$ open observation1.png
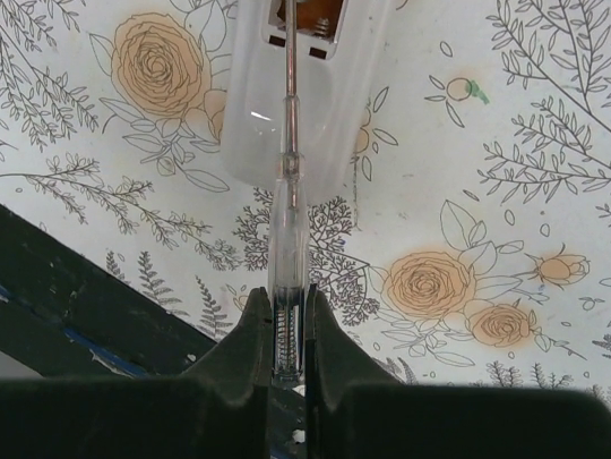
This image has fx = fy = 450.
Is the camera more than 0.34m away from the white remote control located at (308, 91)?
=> no
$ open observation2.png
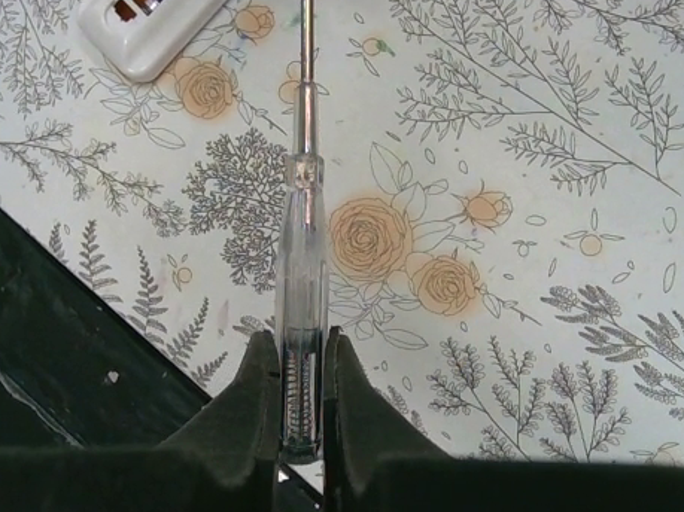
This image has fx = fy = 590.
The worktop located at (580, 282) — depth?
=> 0.260m
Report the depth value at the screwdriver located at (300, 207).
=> 0.132m
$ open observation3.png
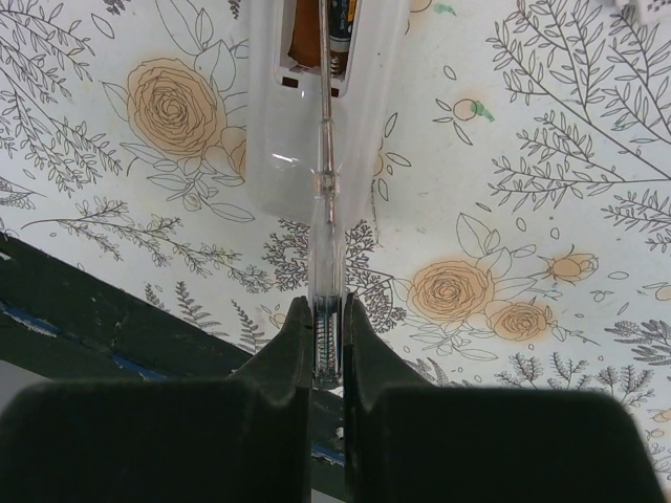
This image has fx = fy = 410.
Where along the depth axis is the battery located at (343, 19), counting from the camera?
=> 0.127m
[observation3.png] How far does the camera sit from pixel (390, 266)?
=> 0.196m
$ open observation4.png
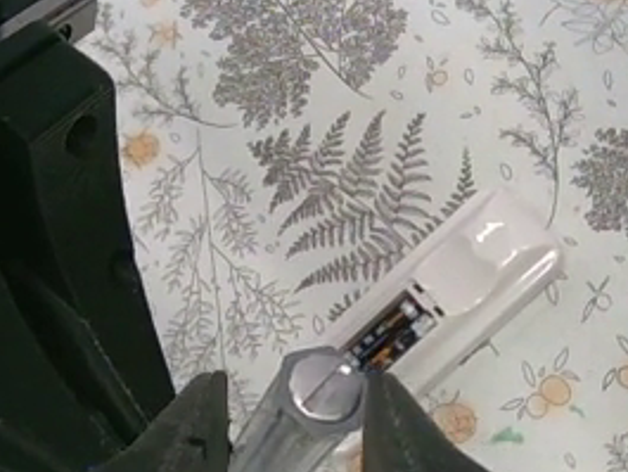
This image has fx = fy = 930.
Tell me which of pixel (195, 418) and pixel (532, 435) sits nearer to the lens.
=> pixel (195, 418)
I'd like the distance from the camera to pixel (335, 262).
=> 0.432m
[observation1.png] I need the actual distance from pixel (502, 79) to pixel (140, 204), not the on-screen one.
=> 0.159m
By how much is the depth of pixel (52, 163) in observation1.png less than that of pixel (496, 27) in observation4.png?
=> 0.235m
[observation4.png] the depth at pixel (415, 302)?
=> 0.390m
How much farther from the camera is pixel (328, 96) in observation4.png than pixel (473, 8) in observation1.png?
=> 0.316m
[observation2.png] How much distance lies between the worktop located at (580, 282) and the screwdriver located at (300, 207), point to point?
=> 0.172m
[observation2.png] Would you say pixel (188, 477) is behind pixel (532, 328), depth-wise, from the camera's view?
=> no
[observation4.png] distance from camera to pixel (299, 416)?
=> 0.129m
